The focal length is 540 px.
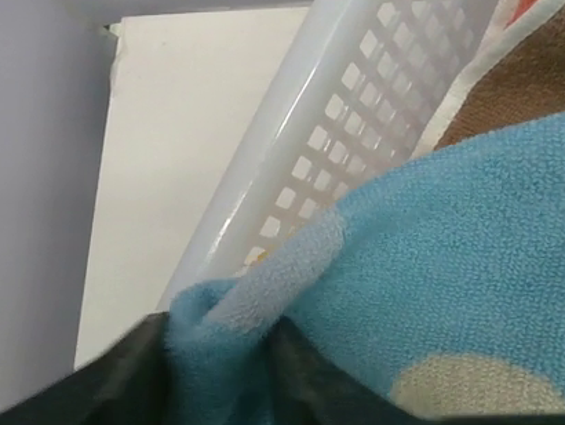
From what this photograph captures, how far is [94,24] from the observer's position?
13.21 inches

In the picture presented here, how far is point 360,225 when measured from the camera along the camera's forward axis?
0.413 ft

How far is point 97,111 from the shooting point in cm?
35.4

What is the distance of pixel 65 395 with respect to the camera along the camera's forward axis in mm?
83

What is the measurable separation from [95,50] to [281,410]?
1.059ft

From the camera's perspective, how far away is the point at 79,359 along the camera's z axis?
30.2 centimetres

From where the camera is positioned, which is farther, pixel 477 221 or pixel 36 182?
pixel 36 182

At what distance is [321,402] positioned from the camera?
8.1cm

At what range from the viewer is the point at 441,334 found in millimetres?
123

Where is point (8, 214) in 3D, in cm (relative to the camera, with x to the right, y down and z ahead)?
(-15.3, 0.1, 29.1)

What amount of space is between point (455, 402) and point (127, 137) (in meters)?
0.241

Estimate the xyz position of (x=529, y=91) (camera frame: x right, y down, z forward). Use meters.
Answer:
(0.075, -0.036, 0.173)

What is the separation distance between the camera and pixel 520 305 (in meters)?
0.119

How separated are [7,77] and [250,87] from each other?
131 mm

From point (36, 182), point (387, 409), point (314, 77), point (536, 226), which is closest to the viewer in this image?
point (387, 409)

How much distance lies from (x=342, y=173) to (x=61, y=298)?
0.230 metres

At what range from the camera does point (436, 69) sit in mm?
189

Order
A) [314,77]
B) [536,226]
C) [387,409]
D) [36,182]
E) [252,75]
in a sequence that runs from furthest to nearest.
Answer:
1. [36,182]
2. [252,75]
3. [314,77]
4. [536,226]
5. [387,409]

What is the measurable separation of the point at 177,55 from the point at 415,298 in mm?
225

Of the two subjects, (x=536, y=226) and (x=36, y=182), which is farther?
(x=36, y=182)

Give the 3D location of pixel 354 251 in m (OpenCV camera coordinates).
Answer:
(0.017, 0.009, 0.128)

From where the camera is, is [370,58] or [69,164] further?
[69,164]
